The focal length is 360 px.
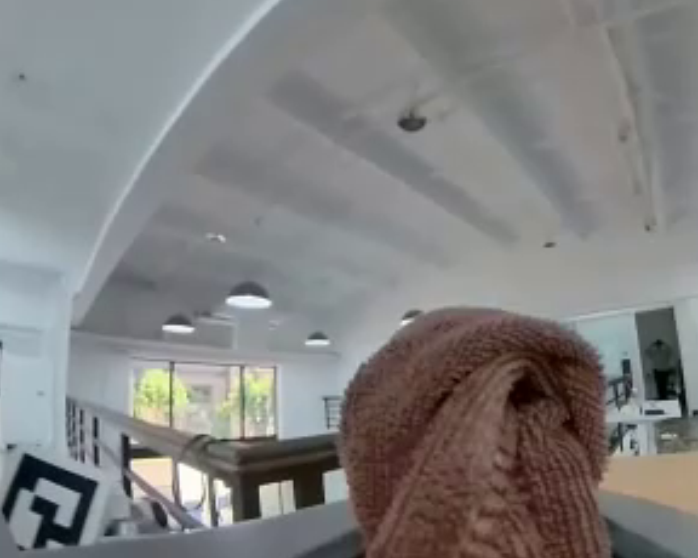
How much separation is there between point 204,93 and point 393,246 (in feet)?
18.471

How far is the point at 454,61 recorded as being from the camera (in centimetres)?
280.1

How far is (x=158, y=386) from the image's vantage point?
8.300 m

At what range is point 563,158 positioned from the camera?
12.230 feet

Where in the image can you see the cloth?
[485, 505]

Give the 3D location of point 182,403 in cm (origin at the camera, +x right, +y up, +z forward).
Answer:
(-391.8, -273.5, 851.8)

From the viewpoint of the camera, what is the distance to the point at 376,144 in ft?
13.813

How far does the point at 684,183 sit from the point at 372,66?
4.308m

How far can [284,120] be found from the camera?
3.910m

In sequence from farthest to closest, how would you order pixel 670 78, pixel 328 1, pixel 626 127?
pixel 626 127 → pixel 670 78 → pixel 328 1

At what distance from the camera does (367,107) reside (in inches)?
142.72

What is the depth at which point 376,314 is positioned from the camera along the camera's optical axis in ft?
28.423

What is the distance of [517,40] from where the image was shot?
7.839 feet

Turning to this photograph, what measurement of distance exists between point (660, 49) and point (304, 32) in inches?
110.72

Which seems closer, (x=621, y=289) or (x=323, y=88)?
(x=323, y=88)

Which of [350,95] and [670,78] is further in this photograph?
[350,95]

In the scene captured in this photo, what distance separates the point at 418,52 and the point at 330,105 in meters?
1.129

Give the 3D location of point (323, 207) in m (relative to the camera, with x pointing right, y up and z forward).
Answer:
(-0.400, 1.059, 5.675)
